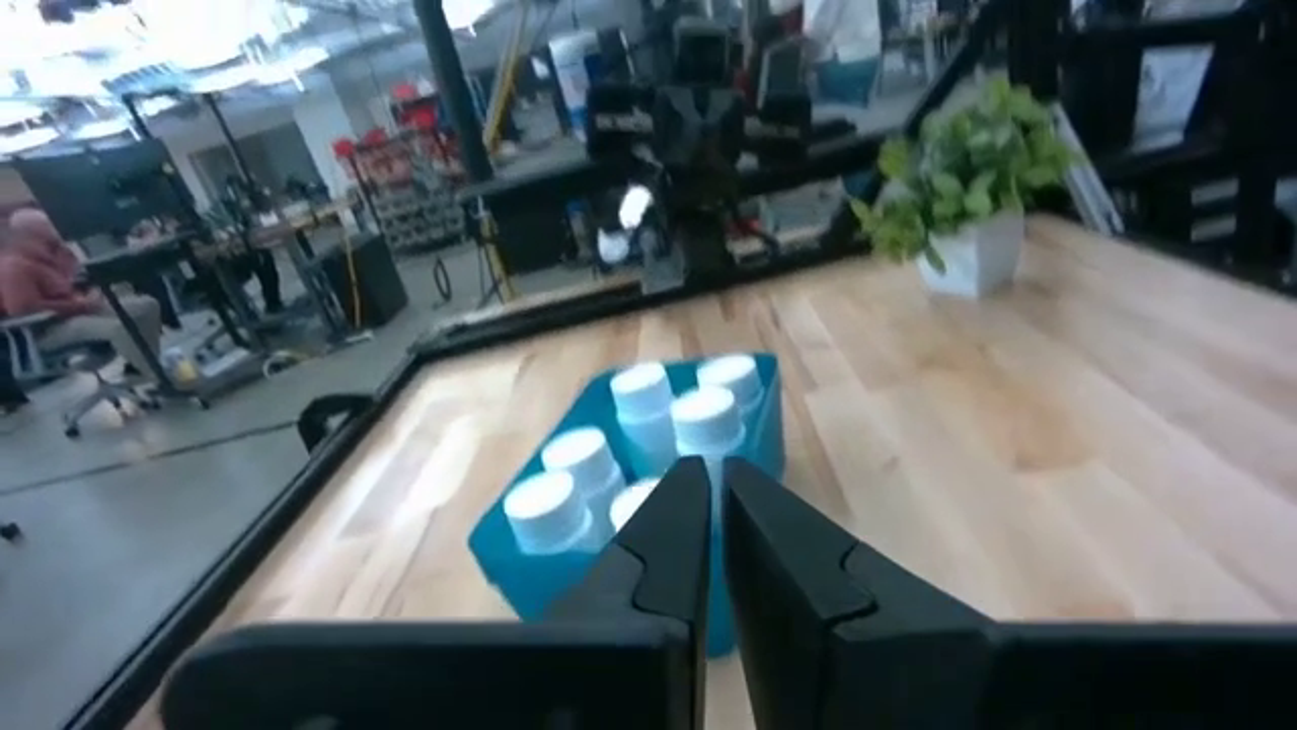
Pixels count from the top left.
Input: Is the round white cap at [704, 408] too wide for gripper fingers that max out at 7.2 centimetres?
(A) No (B) Yes
Output: (A)
Input: Given the location of the bottle at [641, 386], what camera-frame translation (left/right, up/down, forward/back) would bring the round white cap at [704, 408] to it?
(A) right by 3.5 centimetres, up by 1.1 centimetres, forward by 4.6 centimetres (B) left by 3.5 centimetres, up by 1.1 centimetres, forward by 4.6 centimetres
Output: (B)
